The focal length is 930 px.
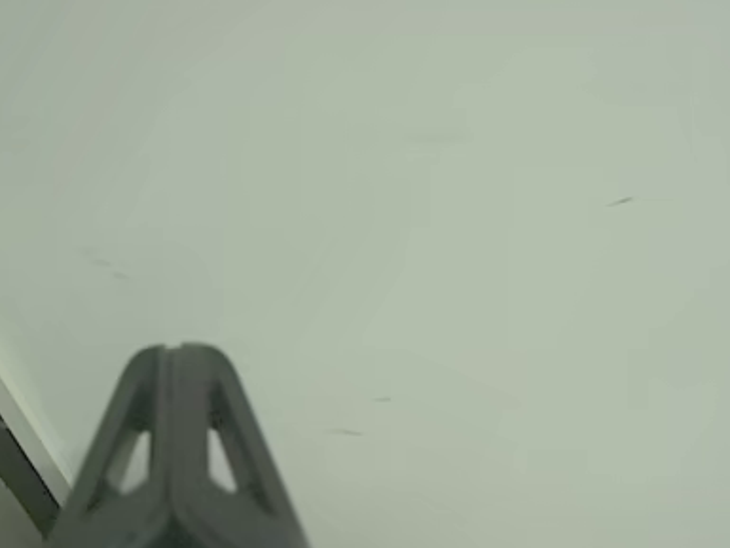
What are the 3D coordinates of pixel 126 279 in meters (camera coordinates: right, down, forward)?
(-0.182, 0.005, 0.696)

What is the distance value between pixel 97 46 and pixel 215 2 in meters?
0.083

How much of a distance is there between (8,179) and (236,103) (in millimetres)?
177

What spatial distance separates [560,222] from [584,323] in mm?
95

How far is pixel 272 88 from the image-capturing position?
0.611 m

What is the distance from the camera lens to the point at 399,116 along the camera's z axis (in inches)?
24.81

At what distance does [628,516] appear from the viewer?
34.05 inches

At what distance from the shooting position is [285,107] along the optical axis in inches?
24.39

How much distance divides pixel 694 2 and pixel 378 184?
0.713ft

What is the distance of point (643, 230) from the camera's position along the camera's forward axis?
0.691 m

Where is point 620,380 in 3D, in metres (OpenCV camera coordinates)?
(0.193, 0.083, 0.774)

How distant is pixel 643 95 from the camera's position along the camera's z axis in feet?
2.073

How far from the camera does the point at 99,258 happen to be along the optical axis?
2.242ft

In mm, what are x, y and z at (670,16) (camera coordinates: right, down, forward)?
(178, -154, 601)

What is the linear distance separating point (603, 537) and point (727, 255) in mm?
307

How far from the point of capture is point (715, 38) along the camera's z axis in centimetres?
61.1

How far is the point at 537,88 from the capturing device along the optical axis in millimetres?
624
